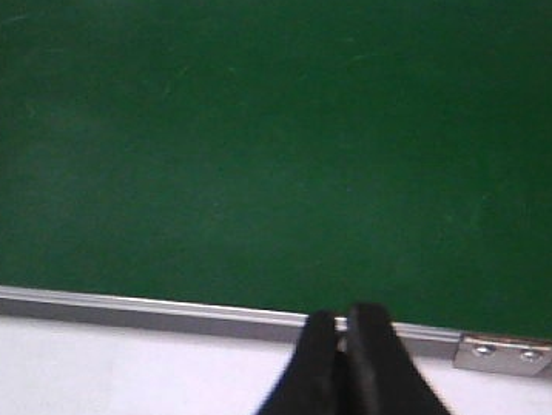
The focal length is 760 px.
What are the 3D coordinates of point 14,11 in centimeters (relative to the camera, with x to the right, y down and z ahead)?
(-11.1, -8.4, 33.1)

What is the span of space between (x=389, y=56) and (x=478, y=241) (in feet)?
0.271

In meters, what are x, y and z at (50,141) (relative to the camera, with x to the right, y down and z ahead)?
(-0.089, -0.027, 0.309)

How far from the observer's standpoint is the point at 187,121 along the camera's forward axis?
30.2 cm

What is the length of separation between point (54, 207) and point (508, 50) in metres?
0.185

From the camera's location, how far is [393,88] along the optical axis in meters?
0.292

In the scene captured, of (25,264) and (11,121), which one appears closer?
(25,264)

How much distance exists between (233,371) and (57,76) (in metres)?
0.145

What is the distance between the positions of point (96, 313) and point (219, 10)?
0.132m

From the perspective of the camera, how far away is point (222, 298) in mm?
277

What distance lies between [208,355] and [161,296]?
72mm

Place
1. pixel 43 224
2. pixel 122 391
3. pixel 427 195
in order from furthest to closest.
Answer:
pixel 122 391 > pixel 43 224 > pixel 427 195

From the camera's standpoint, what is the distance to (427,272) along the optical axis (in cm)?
26.8

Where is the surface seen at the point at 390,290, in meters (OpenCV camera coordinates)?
(0.041, 0.029, 0.268)

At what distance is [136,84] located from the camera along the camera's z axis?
311mm

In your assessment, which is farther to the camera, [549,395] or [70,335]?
[70,335]

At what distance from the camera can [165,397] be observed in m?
0.341

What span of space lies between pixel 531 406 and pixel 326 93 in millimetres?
154

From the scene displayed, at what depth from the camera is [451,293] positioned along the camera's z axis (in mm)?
264

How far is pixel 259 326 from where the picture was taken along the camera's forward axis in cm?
28.4

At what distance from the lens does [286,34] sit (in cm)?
30.7

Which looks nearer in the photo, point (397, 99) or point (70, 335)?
point (397, 99)

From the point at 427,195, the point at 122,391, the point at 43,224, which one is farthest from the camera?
the point at 122,391
